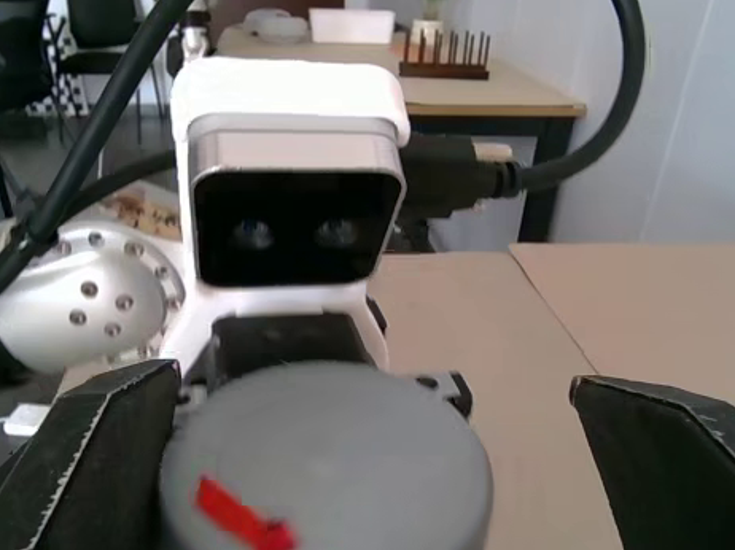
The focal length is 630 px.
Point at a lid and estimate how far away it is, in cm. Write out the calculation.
Location: (325, 479)
Edges: (159, 486), (485, 545)
Span in the image = √((485 − 159)² + (545 − 486)²) = 331 px
Physical span ≈ 4.3 cm
Depth = focal length × physical span ÷ span in the image = 630 × 4.3 ÷ 331 = 8.2 cm
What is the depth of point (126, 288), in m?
0.214
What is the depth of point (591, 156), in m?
0.153
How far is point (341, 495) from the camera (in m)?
0.082
